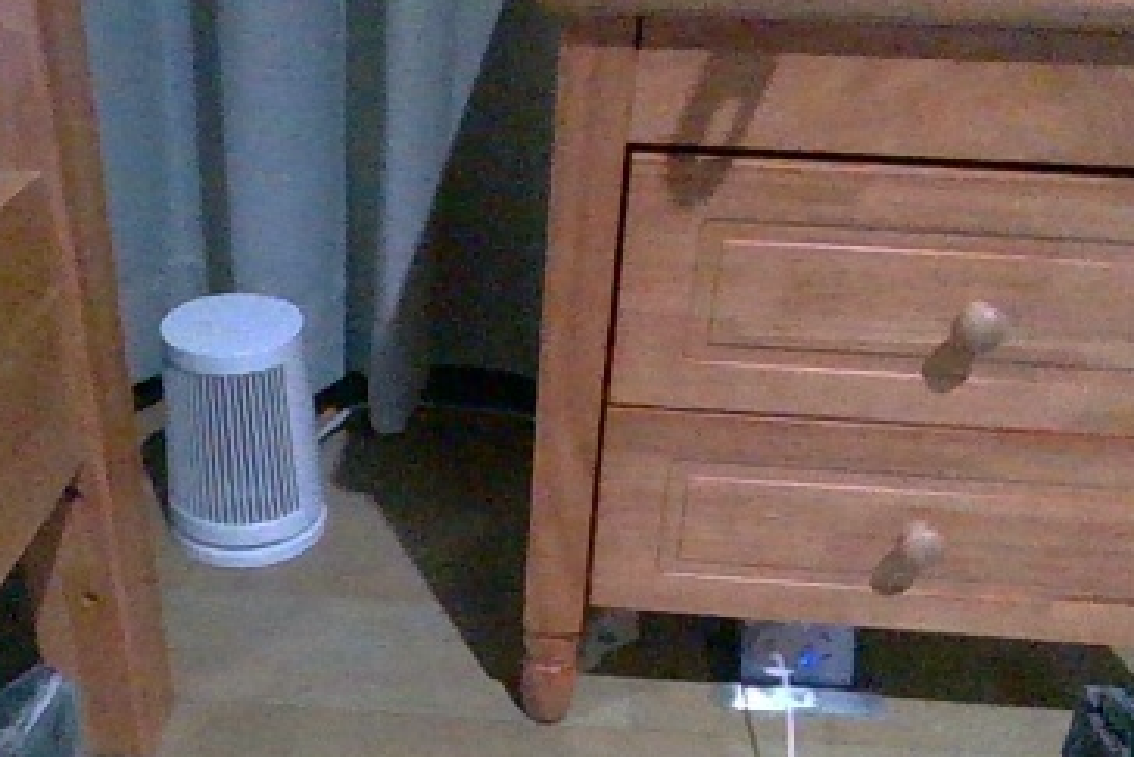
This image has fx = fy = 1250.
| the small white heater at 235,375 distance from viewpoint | 89.9cm |
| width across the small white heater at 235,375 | 11.1cm |
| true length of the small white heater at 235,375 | 21.1cm |
